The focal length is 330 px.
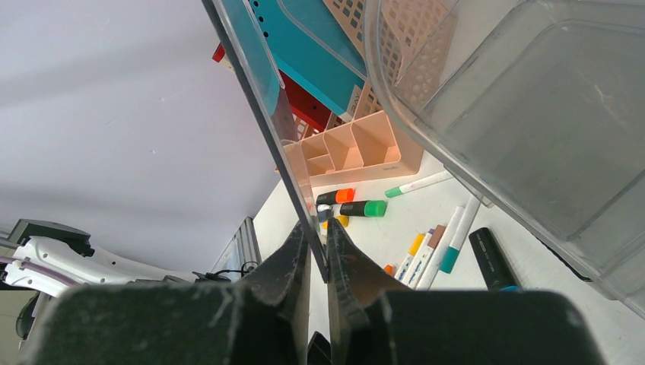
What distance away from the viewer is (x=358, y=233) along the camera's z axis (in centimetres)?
54.8

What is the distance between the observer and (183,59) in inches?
29.42

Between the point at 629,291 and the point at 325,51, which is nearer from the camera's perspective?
the point at 629,291

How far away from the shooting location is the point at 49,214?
79.7cm

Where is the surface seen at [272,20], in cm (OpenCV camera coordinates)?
(-7.2, -23.6, 46.7)

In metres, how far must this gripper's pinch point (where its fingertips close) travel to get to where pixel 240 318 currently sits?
0.116

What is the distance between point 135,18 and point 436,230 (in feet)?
2.379

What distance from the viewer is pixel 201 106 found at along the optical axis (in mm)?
805

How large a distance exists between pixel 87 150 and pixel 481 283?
85.4 centimetres

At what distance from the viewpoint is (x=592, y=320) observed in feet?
0.876

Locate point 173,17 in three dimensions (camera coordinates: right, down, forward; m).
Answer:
(-0.322, -0.364, 0.703)

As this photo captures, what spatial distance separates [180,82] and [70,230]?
1.365 feet

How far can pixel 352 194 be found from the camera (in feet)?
1.966

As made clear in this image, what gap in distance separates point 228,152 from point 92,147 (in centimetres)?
31.1

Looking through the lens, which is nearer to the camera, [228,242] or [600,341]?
[600,341]

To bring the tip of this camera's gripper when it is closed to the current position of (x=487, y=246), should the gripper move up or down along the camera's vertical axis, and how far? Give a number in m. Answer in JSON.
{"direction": "down", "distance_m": 0.048}

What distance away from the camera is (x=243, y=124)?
33.79 inches

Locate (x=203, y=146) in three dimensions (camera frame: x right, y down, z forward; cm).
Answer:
(-31.0, -10.1, 85.1)

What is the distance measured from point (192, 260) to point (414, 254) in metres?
0.778

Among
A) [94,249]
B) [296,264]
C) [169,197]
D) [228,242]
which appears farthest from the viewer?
[228,242]

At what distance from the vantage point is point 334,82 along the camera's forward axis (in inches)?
21.35

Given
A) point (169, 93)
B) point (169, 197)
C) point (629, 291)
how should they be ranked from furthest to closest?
1. point (169, 197)
2. point (169, 93)
3. point (629, 291)

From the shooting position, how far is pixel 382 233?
502 millimetres

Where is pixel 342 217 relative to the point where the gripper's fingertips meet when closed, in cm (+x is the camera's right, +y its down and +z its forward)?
(3.7, 3.9, 44.4)

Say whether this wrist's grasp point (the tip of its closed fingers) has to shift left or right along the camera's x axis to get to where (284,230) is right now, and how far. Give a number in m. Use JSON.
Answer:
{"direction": "left", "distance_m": 0.086}

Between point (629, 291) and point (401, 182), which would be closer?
point (629, 291)

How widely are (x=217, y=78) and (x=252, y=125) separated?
14.3 centimetres
